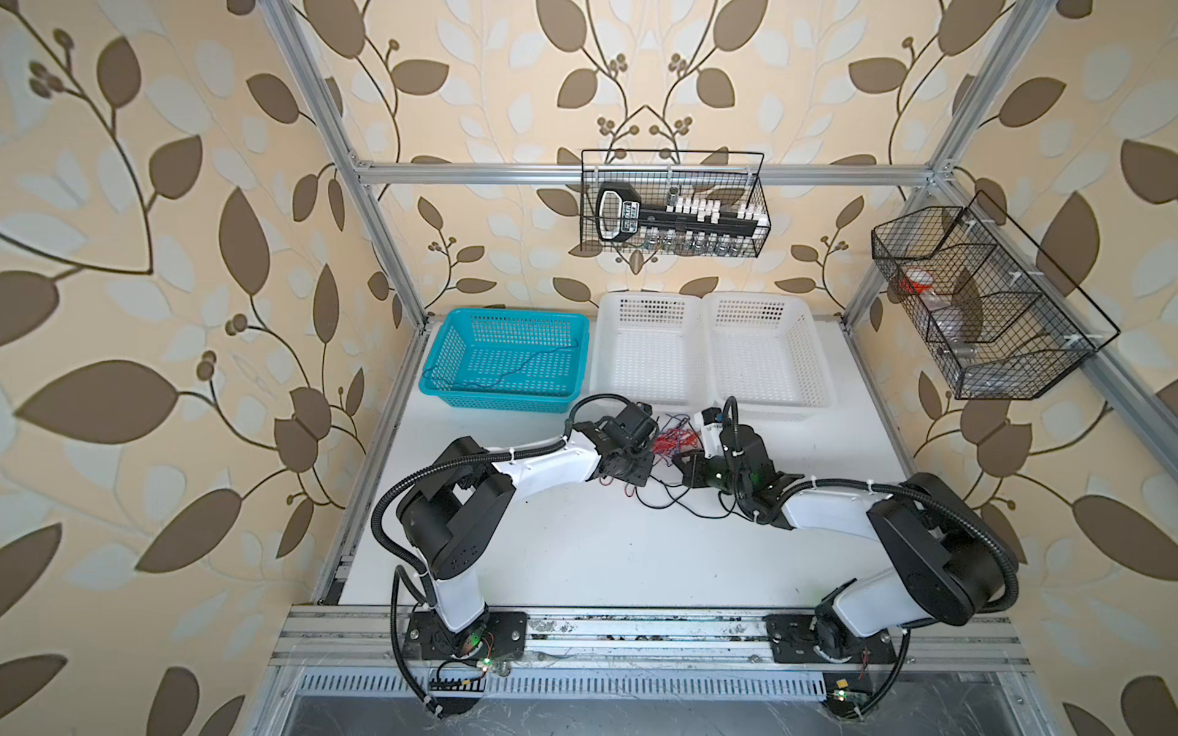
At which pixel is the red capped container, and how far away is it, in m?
(914, 281), 0.816 m
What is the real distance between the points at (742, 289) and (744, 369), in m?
0.221
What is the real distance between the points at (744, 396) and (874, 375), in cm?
38.7
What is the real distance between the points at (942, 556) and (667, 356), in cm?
74.9
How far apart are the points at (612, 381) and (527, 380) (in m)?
0.206
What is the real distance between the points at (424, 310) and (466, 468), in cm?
85.1
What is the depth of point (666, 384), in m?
1.086
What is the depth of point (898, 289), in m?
0.828
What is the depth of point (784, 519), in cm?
65.9
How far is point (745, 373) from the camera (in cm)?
110.8
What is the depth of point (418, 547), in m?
0.481
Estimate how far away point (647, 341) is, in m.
1.175
